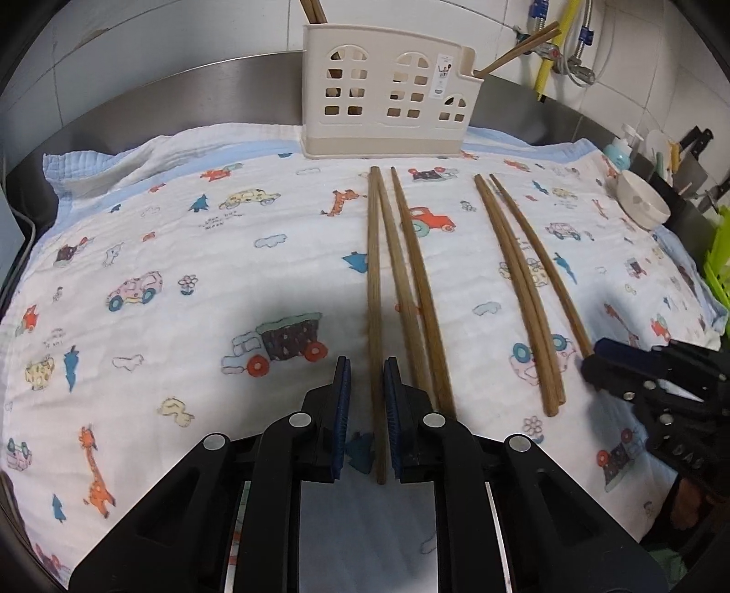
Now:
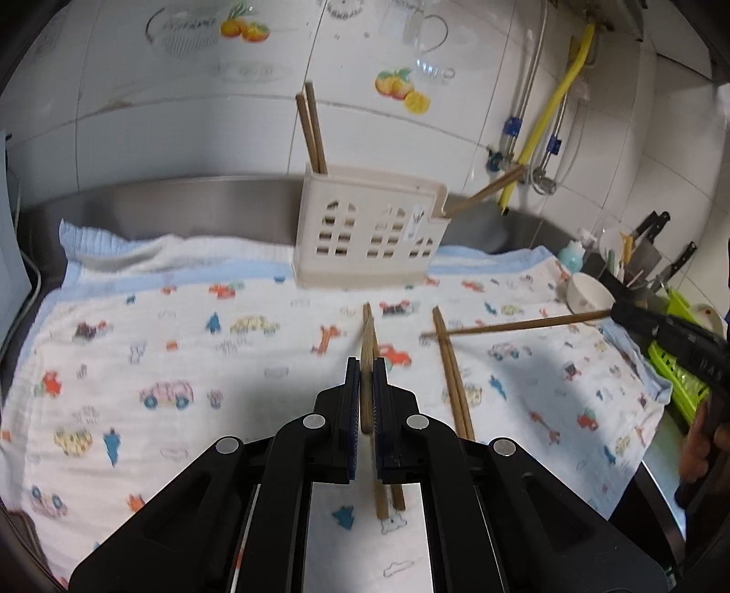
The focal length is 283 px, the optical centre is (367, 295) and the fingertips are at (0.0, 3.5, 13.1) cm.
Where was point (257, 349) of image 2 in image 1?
[250, 219]
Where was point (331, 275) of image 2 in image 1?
[346, 140]
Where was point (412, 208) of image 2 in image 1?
[436, 58]
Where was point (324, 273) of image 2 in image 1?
[336, 138]
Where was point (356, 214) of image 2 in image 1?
[368, 63]
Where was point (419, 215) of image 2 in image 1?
[446, 68]
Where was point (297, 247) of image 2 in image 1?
[304, 120]
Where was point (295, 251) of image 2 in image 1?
[303, 126]
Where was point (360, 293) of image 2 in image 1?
[383, 160]
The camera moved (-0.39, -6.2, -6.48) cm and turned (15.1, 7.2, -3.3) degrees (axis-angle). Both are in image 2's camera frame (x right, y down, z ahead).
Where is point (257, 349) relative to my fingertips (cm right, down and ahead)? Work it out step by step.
Match in image 1: (250, 219)
Lens distortion: too large to triangulate
Depth by eye ≈ 25.0 cm
Right of the camera ≈ -10.4 cm
Down from the camera ≈ 5.1 cm
Offset = (right, down, depth) - fingertips = (-10.4, 5.1, 25.0) - (0.0, 3.5, 13.1) = (-10.4, 1.6, 11.9) cm
Between the fingers? no
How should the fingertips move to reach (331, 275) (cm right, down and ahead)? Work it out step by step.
Match in image 1: (346, 140)
Lens distortion: too large to triangulate
Depth by eye ≈ 34.6 cm
Right of the camera = (x - centre x) × depth / focal length = (331 - 367) × 34.6 / 283 = -4.4 cm
Down from the camera = (y - centre y) × depth / focal length = (275 - 295) × 34.6 / 283 = -2.4 cm
Offset = (right, down, depth) - fingertips = (-4.4, -2.4, 34.6) - (0.0, 3.5, 13.1) = (-4.4, -5.9, 21.5) cm
Between the fingers? no
